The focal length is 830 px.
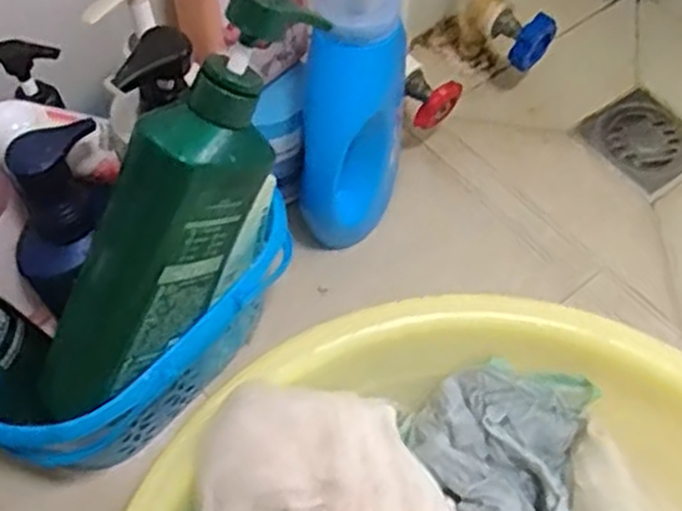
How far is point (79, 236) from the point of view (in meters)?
0.498

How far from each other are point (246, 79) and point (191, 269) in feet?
0.371

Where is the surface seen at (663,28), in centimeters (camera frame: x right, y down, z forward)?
(33.9, -23.9, 88.0)

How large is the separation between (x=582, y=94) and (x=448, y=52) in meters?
0.140

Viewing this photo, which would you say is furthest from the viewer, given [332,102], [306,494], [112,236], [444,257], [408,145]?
[408,145]

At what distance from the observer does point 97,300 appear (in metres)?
0.483

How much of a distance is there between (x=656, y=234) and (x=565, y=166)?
0.347ft

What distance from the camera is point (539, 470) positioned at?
0.483 metres

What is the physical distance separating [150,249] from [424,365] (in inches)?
6.87

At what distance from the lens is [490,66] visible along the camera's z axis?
0.841 metres

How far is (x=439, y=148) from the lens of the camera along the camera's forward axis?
775 millimetres

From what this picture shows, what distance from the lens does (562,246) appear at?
0.715 metres

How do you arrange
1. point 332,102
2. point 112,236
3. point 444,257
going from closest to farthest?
1. point 112,236
2. point 332,102
3. point 444,257

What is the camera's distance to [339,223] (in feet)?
2.157

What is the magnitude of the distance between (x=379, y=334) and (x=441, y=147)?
0.342 metres

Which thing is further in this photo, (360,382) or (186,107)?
(360,382)

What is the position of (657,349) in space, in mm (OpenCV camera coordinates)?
(181, 54, 475)

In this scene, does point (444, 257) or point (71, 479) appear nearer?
point (71, 479)

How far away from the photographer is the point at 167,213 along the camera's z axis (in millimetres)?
447

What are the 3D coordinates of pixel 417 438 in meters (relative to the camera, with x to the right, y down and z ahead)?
(0.046, 0.111, 0.503)

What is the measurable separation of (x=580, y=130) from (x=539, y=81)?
6.7 cm

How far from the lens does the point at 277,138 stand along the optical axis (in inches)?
26.17

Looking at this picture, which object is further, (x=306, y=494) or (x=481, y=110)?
(x=481, y=110)
